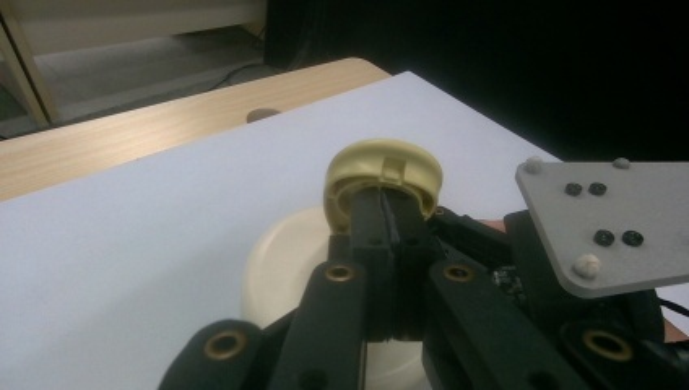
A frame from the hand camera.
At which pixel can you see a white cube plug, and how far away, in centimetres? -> not in the image
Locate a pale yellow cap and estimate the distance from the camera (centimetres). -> (385,177), 11.4 centimetres
